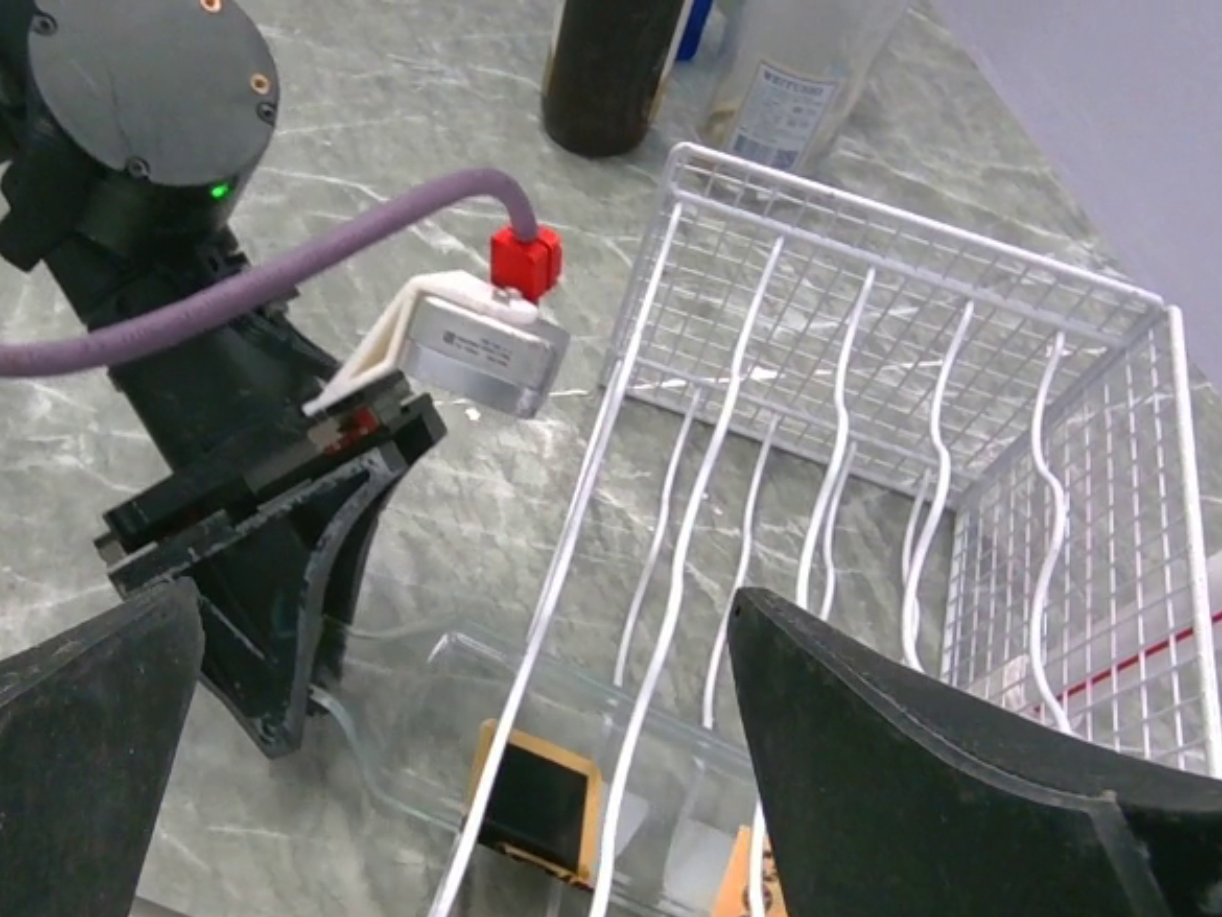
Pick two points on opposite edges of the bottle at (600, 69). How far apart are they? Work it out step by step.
True size ≈ 6.8 cm
Opposite edges: (549, 56), (661, 85)
Size in pixels = sqrt((661 - 549)^2 + (85 - 56)^2) = 116 px
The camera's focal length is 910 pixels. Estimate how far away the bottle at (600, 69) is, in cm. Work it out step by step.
Distance from the camera = focal length * true size / size in pixels = 910 * 6.8 / 116 = 53.3 cm
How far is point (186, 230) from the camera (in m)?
0.24
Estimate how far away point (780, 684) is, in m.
0.12
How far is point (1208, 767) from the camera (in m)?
0.25
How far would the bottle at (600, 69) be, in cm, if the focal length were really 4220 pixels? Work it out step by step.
Distance from the camera = focal length * true size / size in pixels = 4220 * 6.8 / 116 = 247.4 cm
